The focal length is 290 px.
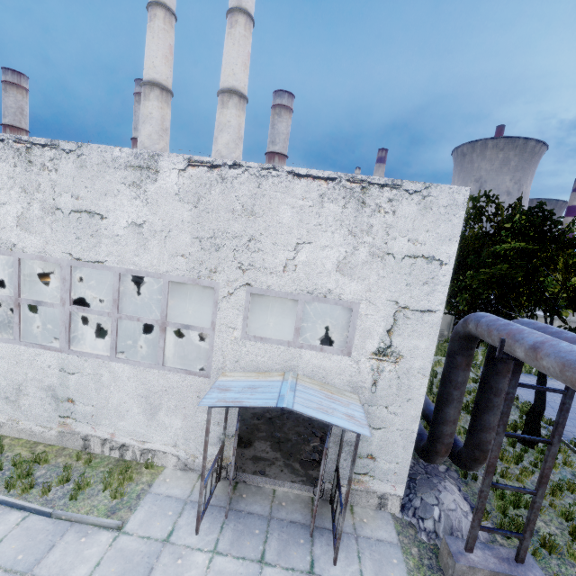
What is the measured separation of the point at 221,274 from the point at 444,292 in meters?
5.11

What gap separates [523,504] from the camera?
8.08m

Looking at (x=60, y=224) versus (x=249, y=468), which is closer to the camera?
(x=60, y=224)

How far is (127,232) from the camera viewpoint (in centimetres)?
696

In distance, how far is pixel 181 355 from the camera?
14.5 m

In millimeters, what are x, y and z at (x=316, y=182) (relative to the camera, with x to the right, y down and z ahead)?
(630, -2349, 6398)

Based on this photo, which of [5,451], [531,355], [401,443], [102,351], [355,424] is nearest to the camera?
[531,355]

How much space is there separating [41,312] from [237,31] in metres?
25.6

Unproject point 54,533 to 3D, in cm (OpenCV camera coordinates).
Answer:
(-469, 492, 578)

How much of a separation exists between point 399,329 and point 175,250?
5.59 metres

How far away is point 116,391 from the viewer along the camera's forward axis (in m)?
7.58

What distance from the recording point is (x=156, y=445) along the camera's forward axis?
7.68m

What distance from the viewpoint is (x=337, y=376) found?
6953mm

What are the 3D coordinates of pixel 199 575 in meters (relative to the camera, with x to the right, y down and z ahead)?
(-1.66, 5.39, 5.40)

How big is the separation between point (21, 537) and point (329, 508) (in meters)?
6.47

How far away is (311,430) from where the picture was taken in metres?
9.98

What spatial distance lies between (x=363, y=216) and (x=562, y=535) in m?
9.53

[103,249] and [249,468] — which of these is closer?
[103,249]

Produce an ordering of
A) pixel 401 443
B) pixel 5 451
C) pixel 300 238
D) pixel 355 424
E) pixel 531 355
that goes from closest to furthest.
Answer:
pixel 531 355 < pixel 355 424 < pixel 300 238 < pixel 401 443 < pixel 5 451

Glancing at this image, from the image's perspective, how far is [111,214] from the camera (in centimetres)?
695

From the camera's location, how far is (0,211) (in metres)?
7.20

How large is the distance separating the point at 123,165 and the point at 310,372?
6.60m
